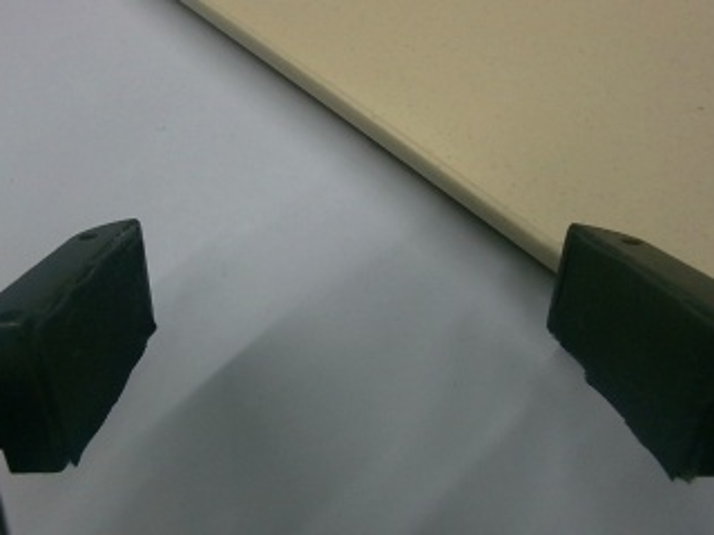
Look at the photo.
Which sits in front relative to the camera, the point at 239,449 or the point at 431,99? the point at 239,449
Less than 7.2 inches between the lens and the point at 623,230? Write 1 for yes and 0 for no. 1
closer to camera: the point at 43,310 or the point at 18,183? the point at 43,310
Less than 11 inches from the camera: is that where the point at 315,47 is? Write 1 for yes and 0 for no. 1
